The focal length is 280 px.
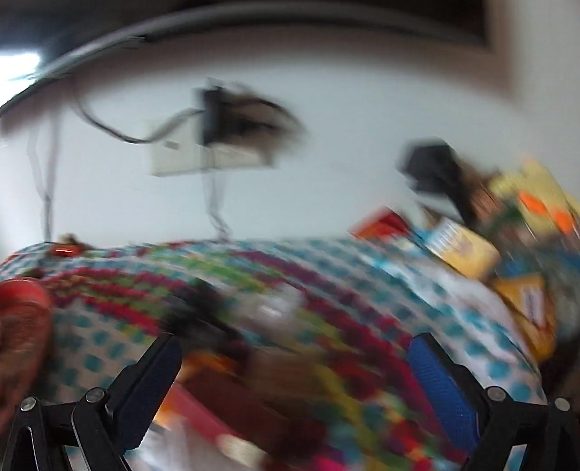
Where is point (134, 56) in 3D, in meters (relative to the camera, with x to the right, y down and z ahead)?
(-0.220, -0.259, 0.288)

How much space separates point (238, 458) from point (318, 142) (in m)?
0.36

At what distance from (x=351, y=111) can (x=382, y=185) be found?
0.12 m

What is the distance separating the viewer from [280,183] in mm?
395

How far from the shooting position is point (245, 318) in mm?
247

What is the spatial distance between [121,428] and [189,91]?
379mm

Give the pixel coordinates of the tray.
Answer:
(26,292)

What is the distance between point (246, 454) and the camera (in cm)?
11.2

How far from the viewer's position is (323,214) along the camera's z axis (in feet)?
1.37

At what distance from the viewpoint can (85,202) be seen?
38.5cm

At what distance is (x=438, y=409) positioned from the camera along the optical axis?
0.07 metres

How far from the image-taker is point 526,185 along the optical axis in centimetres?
29.6

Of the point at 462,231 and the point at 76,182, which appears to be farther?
the point at 76,182

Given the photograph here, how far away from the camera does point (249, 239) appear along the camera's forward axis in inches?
17.03

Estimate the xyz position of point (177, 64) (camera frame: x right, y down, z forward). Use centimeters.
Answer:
(-15.3, -23.5, 30.3)

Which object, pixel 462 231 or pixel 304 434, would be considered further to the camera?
pixel 462 231

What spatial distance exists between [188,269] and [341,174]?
0.25m

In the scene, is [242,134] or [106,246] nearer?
[242,134]
